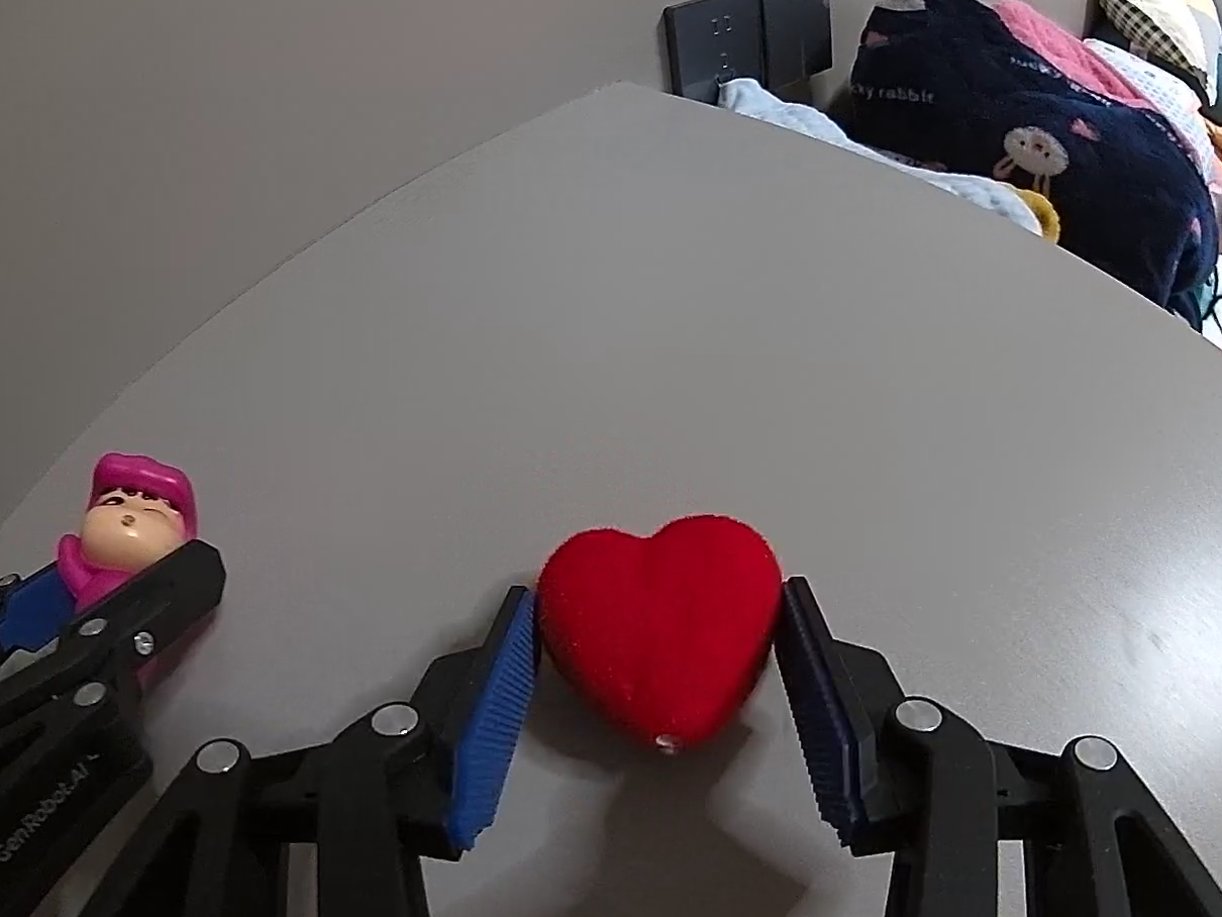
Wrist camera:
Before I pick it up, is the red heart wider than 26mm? Yes
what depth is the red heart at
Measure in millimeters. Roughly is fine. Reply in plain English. The red heart sits 105mm from the camera.
